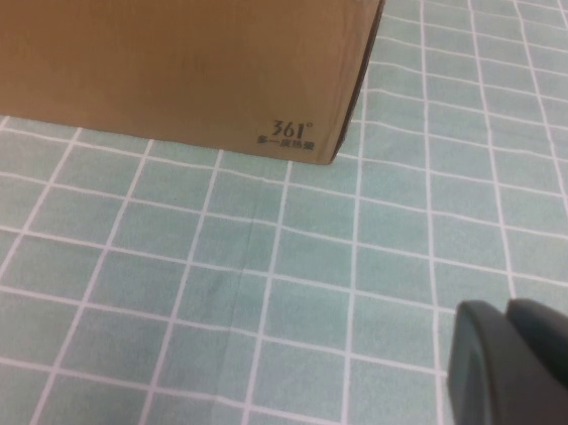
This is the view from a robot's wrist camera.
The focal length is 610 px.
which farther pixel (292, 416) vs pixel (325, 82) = Pixel (325, 82)
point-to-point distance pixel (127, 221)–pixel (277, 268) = 98 mm
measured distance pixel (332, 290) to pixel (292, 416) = 84 mm
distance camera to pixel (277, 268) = 370 mm
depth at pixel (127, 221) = 380 mm
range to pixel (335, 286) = 366 mm
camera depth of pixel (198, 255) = 369 mm
